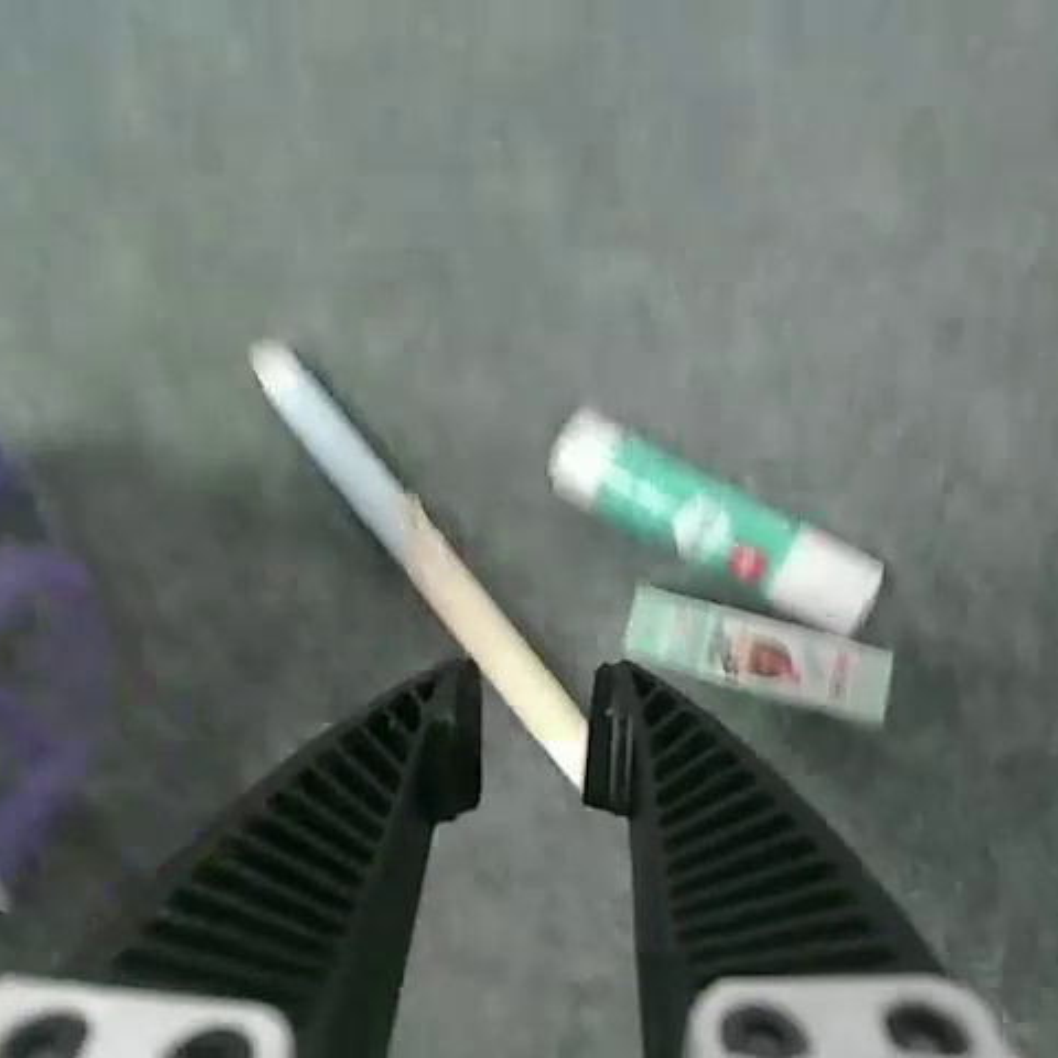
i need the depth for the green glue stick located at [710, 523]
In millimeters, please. 235 mm from the camera.
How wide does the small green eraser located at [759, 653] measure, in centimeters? The small green eraser located at [759, 653]: about 1.7 cm.
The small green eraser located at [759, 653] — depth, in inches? I'd say 8.9 in.
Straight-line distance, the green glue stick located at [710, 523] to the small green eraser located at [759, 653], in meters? Looks like 0.033 m.
